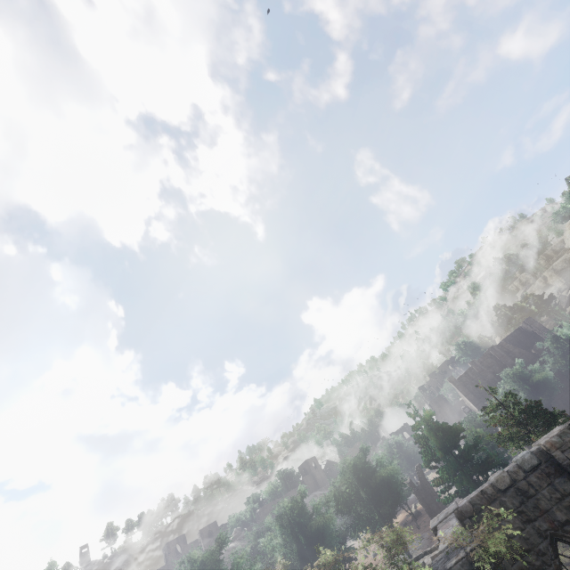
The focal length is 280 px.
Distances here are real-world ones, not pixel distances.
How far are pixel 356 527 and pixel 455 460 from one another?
21.0 metres

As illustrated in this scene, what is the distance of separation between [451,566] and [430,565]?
48.0ft

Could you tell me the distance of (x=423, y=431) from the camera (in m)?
23.7

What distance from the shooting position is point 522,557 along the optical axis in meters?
9.32

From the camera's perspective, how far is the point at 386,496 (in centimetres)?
3647

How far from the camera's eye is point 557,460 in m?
9.84

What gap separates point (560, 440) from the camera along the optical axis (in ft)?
32.9

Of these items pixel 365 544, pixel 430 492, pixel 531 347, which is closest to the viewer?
pixel 365 544

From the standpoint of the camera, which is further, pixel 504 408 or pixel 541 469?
pixel 504 408

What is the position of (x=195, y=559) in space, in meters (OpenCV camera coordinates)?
(-8.74, 26.84, 27.84)

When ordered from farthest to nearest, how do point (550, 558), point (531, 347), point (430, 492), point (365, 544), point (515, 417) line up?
point (531, 347), point (430, 492), point (515, 417), point (550, 558), point (365, 544)

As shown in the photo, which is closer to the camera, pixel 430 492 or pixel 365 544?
pixel 365 544

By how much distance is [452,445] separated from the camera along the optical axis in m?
23.9

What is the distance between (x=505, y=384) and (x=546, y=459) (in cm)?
4371

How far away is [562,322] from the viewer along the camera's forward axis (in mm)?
73750

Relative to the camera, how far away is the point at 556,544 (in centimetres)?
930

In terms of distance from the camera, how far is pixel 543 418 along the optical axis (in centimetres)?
1584

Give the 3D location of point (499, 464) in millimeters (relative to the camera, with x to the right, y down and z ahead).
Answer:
(16288, 13647, 21672)

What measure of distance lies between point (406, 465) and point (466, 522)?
6348 centimetres

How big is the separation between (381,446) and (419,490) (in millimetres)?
23322

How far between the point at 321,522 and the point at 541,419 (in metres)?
29.1

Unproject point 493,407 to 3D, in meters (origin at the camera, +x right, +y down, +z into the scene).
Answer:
(12.97, 7.61, 17.70)

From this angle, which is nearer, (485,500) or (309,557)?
(485,500)
